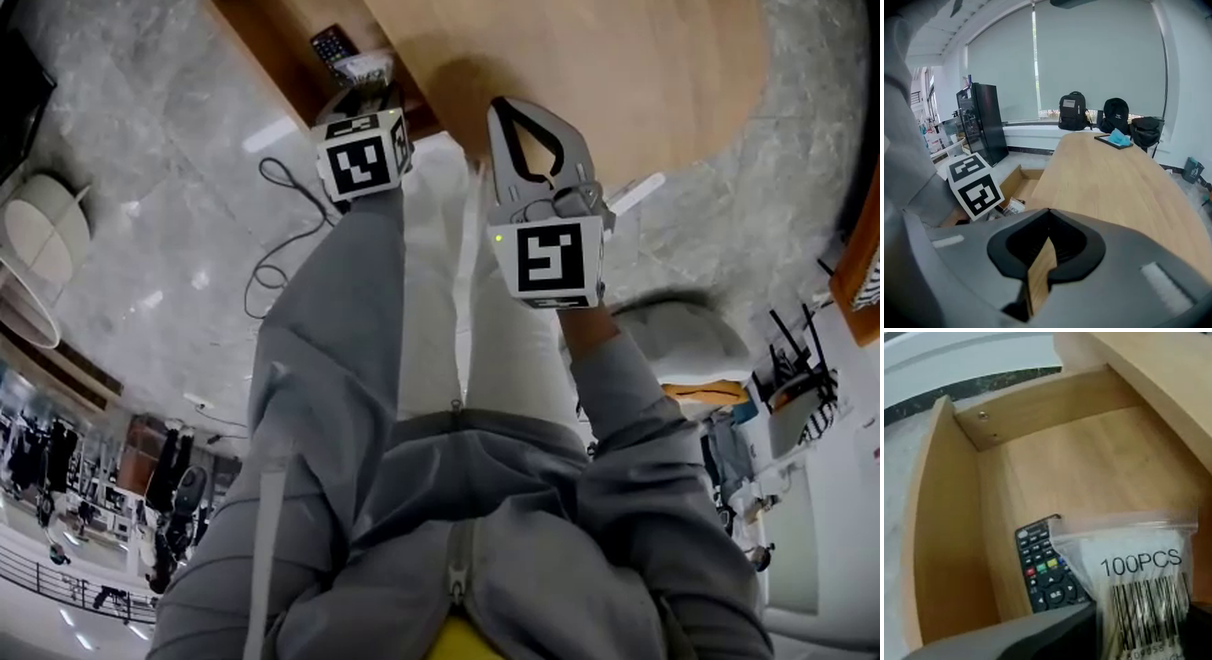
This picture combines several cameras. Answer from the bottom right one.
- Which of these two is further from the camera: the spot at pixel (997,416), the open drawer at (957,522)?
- The spot at pixel (997,416) is deeper.
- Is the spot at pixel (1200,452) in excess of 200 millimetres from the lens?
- no
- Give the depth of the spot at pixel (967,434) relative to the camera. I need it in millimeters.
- Depth: 257 millimetres.
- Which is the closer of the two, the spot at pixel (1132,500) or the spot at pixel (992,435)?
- The spot at pixel (1132,500), by the look of it.
